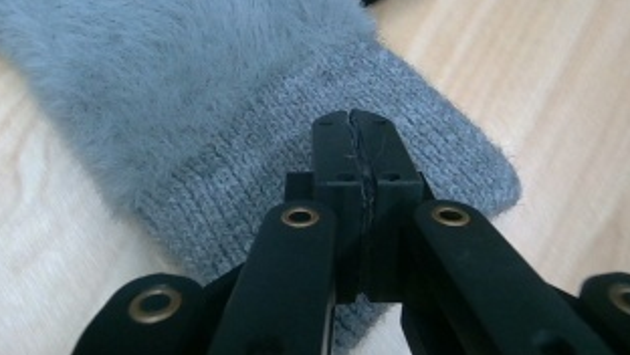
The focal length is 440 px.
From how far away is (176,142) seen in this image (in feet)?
0.380

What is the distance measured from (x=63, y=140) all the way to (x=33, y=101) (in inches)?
0.61

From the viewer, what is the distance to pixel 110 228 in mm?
122

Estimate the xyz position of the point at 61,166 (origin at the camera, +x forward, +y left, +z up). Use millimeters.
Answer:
(125, 72, 3)

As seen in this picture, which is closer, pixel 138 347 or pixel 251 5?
pixel 138 347

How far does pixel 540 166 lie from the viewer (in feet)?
0.481

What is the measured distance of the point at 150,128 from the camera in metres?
0.115

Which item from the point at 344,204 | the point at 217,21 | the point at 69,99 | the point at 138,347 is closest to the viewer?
the point at 138,347

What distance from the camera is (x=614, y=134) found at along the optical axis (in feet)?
0.508

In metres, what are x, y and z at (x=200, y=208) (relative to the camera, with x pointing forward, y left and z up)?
(0.109, 0.028, -0.008)

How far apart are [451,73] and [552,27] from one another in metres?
0.051

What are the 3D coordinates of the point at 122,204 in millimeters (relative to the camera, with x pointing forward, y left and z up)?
(115, 50, -7)

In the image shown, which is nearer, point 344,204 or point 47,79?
point 344,204

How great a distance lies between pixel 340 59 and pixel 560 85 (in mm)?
86

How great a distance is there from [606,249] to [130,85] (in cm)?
15.4

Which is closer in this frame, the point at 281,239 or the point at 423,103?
the point at 281,239

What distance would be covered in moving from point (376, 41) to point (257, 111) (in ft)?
0.154

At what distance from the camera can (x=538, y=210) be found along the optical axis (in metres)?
0.141

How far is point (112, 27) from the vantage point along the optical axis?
127 millimetres

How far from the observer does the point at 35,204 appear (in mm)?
121

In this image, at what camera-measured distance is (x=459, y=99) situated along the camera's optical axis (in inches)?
5.90

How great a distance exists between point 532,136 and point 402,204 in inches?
3.53

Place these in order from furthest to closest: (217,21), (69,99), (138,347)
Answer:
(217,21)
(69,99)
(138,347)
